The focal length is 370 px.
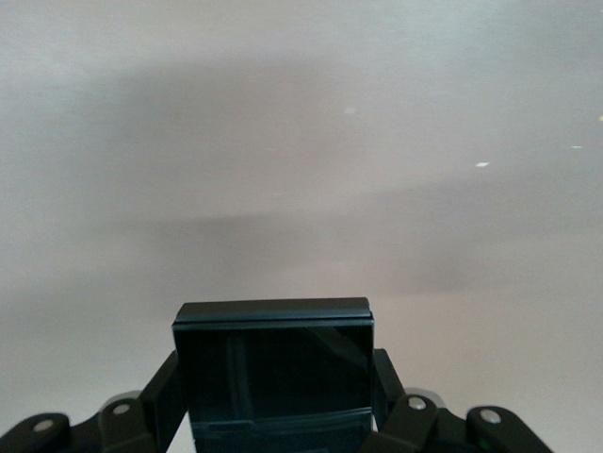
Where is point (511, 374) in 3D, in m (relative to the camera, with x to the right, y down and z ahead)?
(0.190, 0.134, 0.331)

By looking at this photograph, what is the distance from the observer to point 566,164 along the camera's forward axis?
24.8 centimetres

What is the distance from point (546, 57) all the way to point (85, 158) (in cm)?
30.2

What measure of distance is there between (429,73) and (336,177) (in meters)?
0.086

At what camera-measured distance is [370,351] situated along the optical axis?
13.0cm

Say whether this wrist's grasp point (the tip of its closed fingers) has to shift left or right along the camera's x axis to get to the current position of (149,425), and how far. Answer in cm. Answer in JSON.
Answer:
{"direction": "left", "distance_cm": 3.7}

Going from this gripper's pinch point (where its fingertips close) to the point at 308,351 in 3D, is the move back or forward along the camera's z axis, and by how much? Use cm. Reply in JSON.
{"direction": "back", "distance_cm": 3.5}

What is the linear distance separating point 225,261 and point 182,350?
0.153m

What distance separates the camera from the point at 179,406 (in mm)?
138

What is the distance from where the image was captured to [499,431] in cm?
9.4

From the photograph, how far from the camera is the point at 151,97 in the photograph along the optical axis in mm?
229

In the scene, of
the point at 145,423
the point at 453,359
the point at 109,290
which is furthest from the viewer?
the point at 453,359

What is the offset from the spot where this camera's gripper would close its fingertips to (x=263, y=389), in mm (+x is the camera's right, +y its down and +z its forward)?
(-4, 0, -30)

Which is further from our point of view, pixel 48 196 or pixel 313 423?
pixel 48 196

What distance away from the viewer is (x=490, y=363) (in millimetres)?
326

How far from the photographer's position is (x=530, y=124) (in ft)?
0.774

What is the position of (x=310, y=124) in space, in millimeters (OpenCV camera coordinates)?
(4, -67, 236)

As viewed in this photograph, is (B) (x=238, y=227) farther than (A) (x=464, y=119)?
Yes

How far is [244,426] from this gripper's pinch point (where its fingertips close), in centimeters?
3.2

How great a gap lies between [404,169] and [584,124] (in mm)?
119

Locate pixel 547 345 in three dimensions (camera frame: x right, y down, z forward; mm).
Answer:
(214, 103, 317)

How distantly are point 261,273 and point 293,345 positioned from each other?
6.29 inches

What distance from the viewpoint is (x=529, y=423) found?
1.179 feet

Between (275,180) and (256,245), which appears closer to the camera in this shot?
(275,180)

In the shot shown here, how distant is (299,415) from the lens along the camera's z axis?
0.453ft

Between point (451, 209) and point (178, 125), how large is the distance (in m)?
0.197

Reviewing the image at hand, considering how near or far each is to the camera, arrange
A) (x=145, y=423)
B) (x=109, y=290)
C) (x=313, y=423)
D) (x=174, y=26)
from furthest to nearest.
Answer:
(x=109, y=290), (x=174, y=26), (x=313, y=423), (x=145, y=423)
